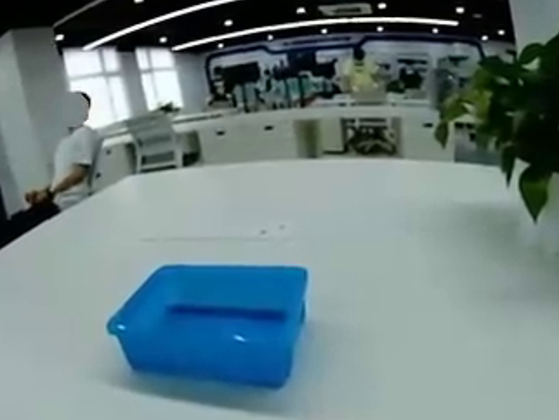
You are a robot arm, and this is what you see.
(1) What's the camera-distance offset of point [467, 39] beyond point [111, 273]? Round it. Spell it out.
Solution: Four hundred twenty-three centimetres.
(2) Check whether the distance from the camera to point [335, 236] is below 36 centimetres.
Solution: No.
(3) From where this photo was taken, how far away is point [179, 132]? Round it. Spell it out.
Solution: Two hundred eighty-nine centimetres.
